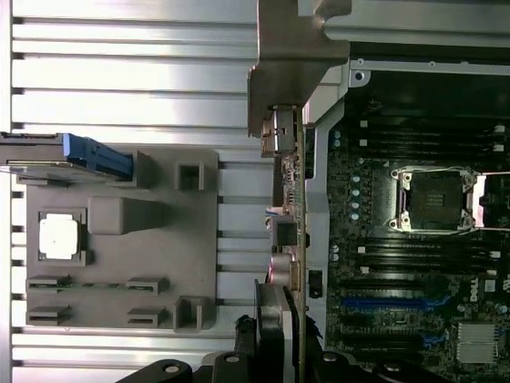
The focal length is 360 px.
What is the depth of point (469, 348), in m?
0.398
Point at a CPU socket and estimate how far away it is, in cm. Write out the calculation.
Location: (435, 195)
Edges: (397, 199), (472, 202)
Size in the image = sqrt((472 - 397)^2 + (202 - 199)^2) = 75 px
Real size ≈ 8.2 cm
Depth = focal length * real size / size in the image = 360 * 8.2 / 75 = 39.4 cm
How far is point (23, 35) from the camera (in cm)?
41.1
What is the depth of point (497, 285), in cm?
40.1
